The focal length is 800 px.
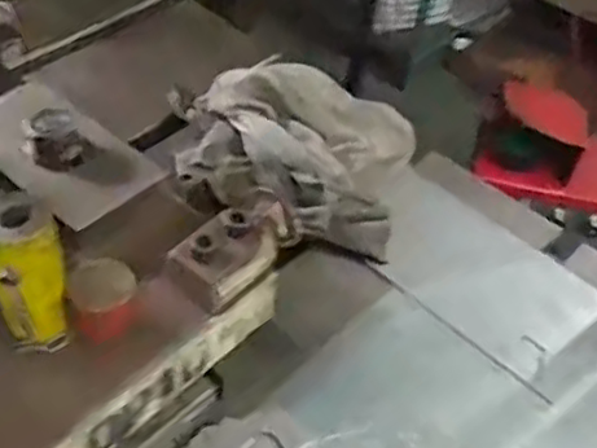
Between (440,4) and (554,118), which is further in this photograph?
(440,4)

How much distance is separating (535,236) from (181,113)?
0.39m

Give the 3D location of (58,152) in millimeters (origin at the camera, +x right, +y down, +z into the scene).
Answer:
(-173, -52, 578)

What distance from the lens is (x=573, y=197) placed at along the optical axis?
3.936 feet

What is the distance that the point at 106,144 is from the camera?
596 millimetres

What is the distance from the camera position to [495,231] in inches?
30.07

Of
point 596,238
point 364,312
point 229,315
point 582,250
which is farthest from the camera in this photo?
point 596,238

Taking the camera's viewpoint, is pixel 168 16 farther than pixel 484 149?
No

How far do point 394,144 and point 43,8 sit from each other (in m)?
0.53

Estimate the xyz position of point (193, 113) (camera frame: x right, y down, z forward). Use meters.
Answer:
(-0.112, -0.118, 0.853)

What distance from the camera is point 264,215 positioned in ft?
1.79

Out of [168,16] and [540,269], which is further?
[168,16]

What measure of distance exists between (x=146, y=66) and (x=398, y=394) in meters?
0.58

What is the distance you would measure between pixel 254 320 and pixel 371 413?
0.14 meters

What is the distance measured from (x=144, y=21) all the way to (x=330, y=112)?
1.086 feet

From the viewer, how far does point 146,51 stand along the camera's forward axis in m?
1.01

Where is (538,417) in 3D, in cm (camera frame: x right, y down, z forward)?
(19.0, 15.3, 63.0)

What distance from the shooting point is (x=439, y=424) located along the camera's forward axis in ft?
2.04

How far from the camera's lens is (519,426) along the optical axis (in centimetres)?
62.4

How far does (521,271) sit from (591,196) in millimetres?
527

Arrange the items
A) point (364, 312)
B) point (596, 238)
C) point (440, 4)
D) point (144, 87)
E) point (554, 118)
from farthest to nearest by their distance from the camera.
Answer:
point (440, 4) → point (596, 238) → point (554, 118) → point (144, 87) → point (364, 312)

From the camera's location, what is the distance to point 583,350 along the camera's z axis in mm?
685

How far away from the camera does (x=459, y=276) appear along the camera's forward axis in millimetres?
721
